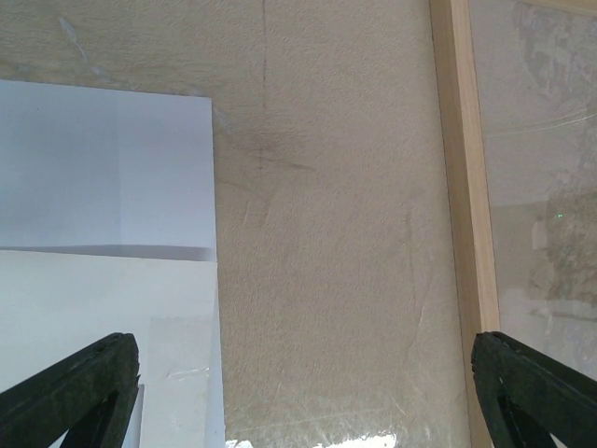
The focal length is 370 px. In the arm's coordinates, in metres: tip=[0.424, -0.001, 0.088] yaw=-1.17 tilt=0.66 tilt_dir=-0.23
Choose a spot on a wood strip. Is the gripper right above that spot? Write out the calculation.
Wood strip: at (451, 18)
Going straight down, the gripper lands at: (236, 312)
Error right in the picture ≈ 0.123 m
Error up in the picture ≈ 0.161 m
Picture right, in the arm's axes = (cos(yaw), sin(yaw)) = (cos(-1.17), sin(-1.17)) = (0.390, -0.921)
Picture up, in the arm's axes = (-sin(yaw), cos(yaw)) = (0.921, 0.390)
Move = error right × picture right + error up × picture up = 0.123 × (0.390, -0.921) + 0.161 × (0.921, 0.390) = (0.196, -0.050) m
Target = tip + move = (0.424, -0.001) + (0.196, -0.050) = (0.620, -0.051) m
Distance to move = √(0.196² + (-0.050)²) = 0.202 m
Lined up (within 0.02 m)? 0.202 ≥ 0.02, so no
